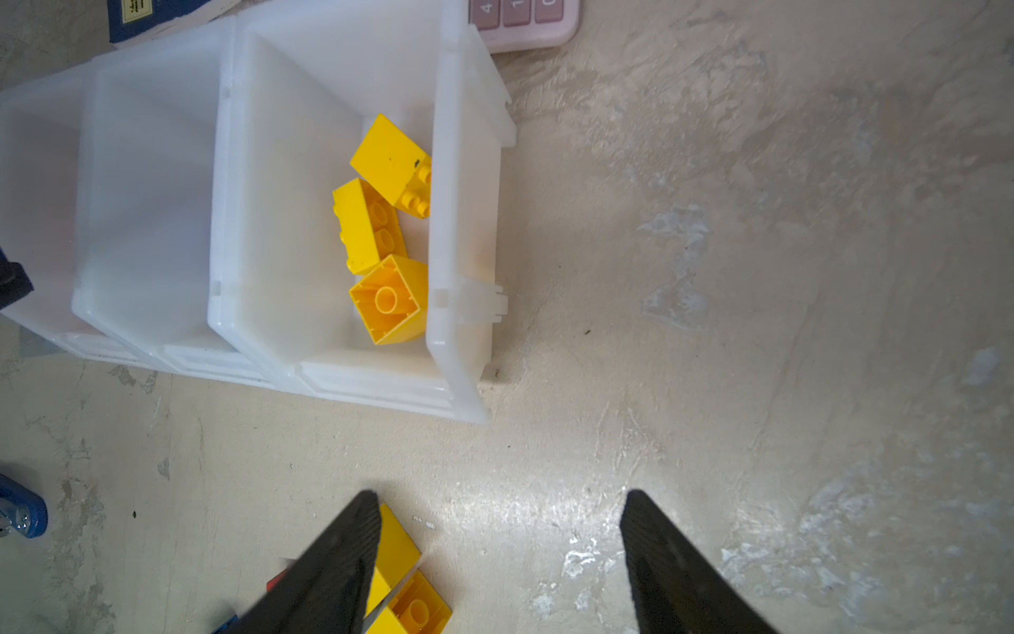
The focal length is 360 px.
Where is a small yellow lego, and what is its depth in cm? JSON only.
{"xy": [392, 161], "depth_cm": 19.2}
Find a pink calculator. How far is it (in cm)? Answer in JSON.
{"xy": [519, 25], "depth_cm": 19.0}
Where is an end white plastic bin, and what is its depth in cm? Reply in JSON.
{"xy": [332, 64], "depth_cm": 18.6}
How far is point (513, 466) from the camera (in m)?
0.204
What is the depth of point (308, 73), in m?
0.193
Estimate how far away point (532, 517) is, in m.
0.200
